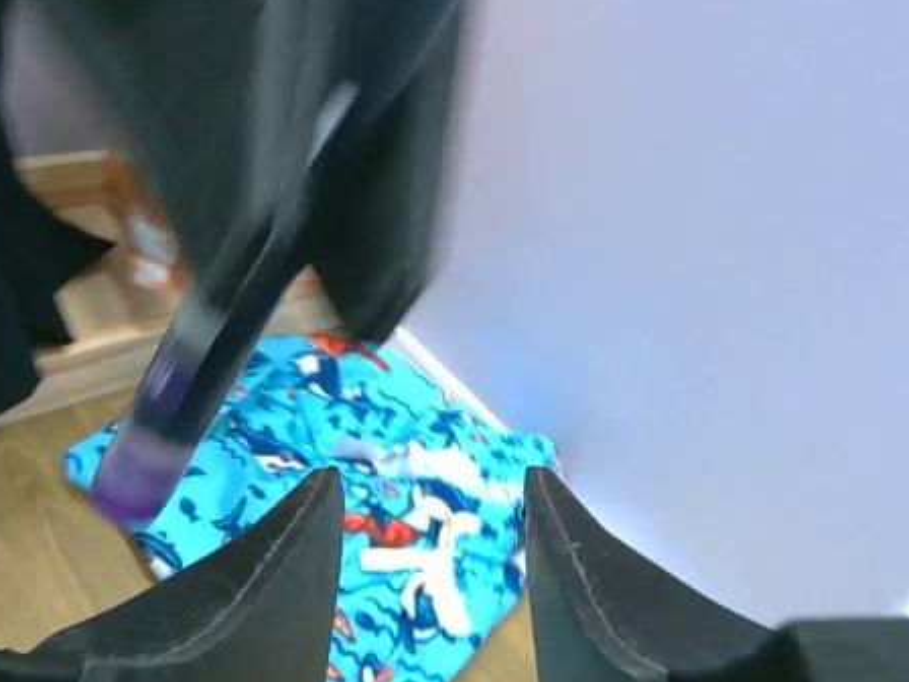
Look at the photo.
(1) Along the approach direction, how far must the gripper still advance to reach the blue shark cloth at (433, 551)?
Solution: around 17.9 cm
